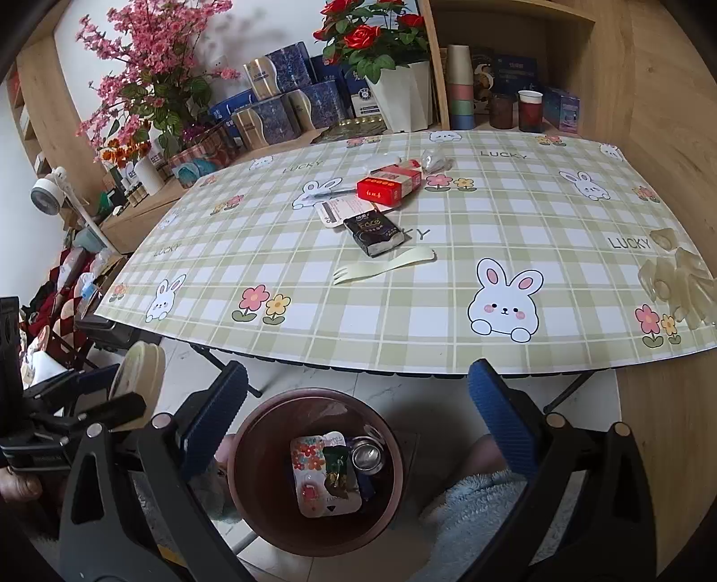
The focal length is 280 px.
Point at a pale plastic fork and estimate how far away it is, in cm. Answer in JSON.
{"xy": [381, 268], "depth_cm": 30.1}
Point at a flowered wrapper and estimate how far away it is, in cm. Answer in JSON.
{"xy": [309, 461], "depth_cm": 42.4}
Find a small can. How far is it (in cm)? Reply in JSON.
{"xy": [368, 454], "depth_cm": 40.4}
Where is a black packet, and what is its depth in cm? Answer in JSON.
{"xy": [374, 230], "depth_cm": 31.9}
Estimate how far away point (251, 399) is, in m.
0.758
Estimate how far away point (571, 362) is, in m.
0.181
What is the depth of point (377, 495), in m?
0.374
